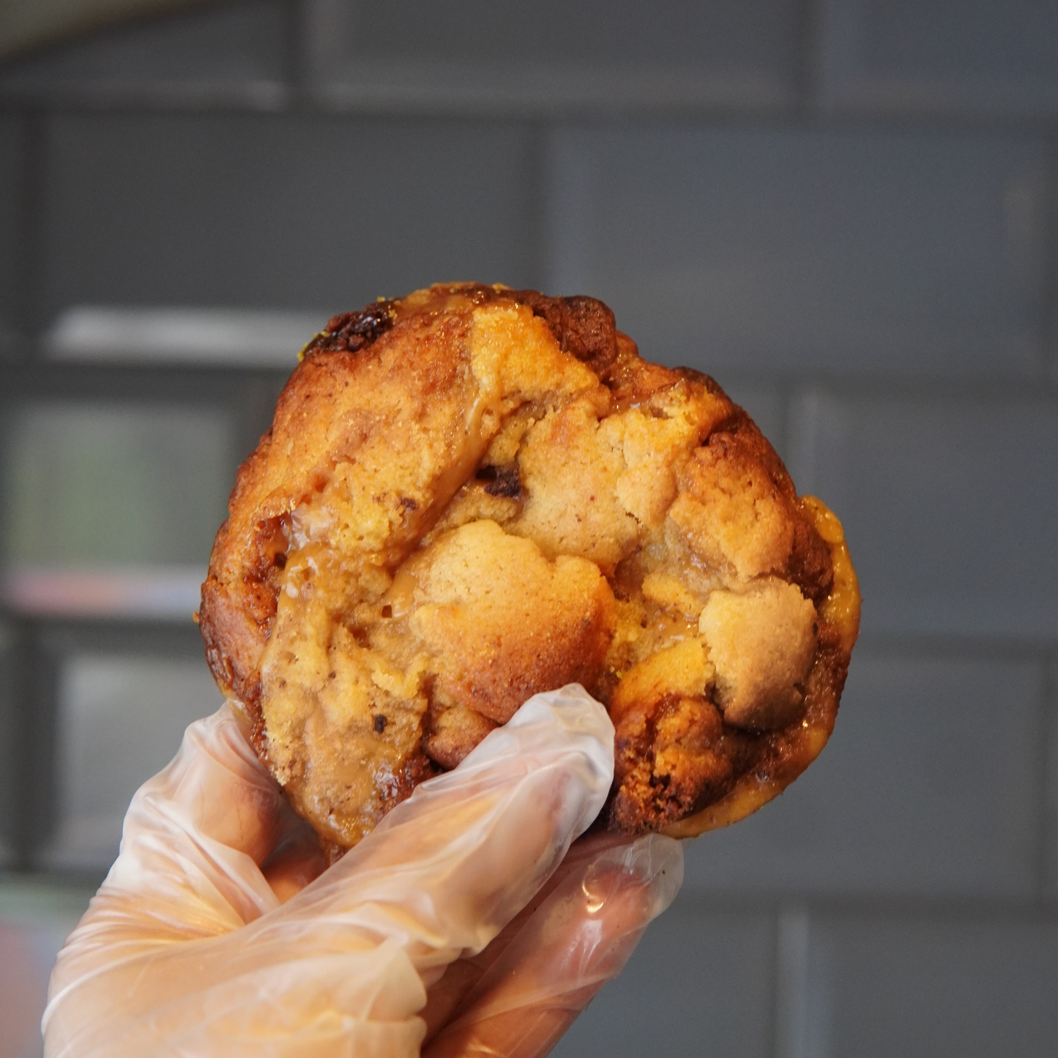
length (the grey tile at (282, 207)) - 0.192m
